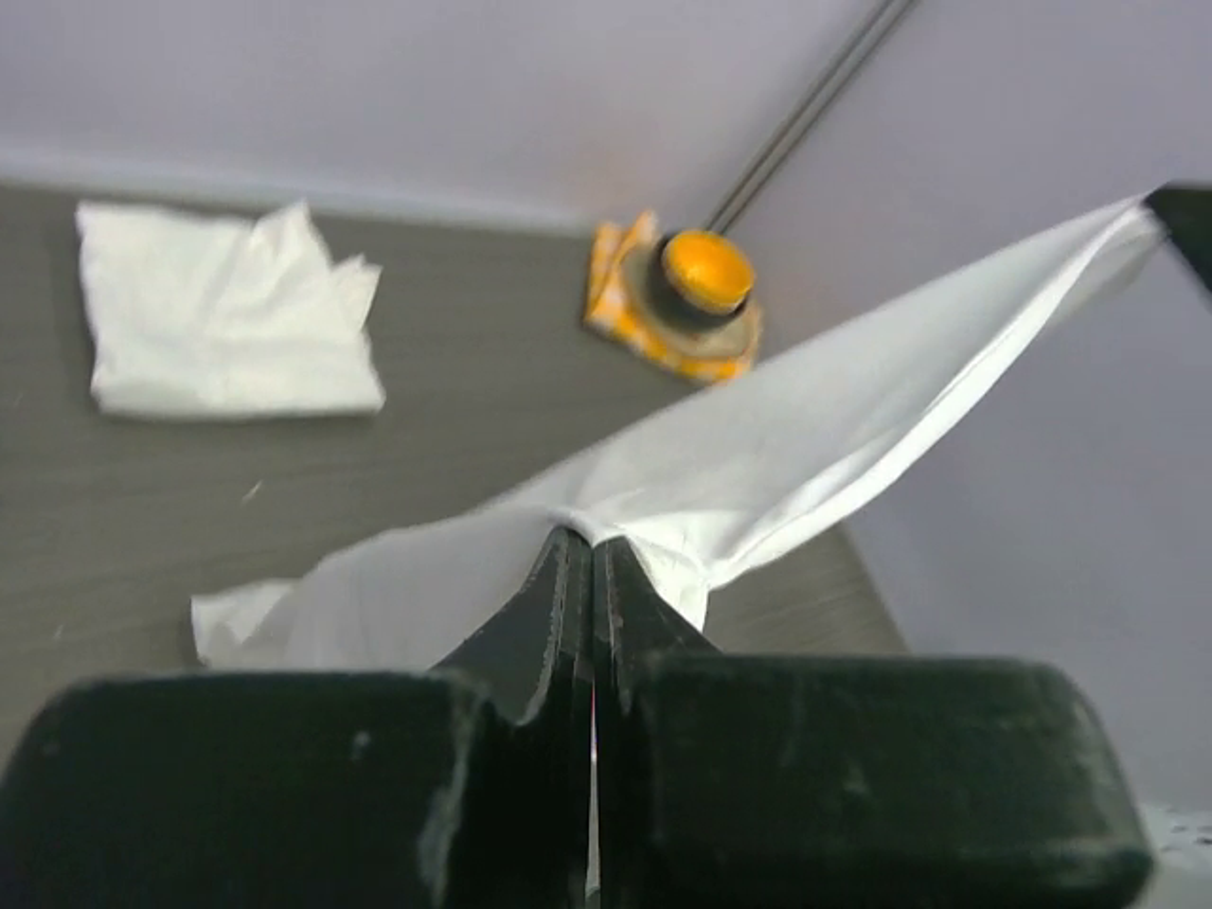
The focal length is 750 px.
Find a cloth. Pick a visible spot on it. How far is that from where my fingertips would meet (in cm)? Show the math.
Where the fingertips would meet: pixel (591, 550), depth ≈ 14.9 cm
Cloth: pixel (220, 317), depth ≈ 63.0 cm
Ahead = object depth - fingertip depth = 63.0 - 14.9 = 48.1 cm
Right of the fingertips ≈ -32.7 cm
Down from the fingertips ≈ -13.9 cm
Distance = sqrt(ahead^2 + right^2 + down^2) = sqrt(48.1^2 + (-32.7)^2 + (-13.9)^2) = 59.8 cm
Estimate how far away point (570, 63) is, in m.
0.79
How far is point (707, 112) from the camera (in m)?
0.93
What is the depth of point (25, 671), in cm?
46.9
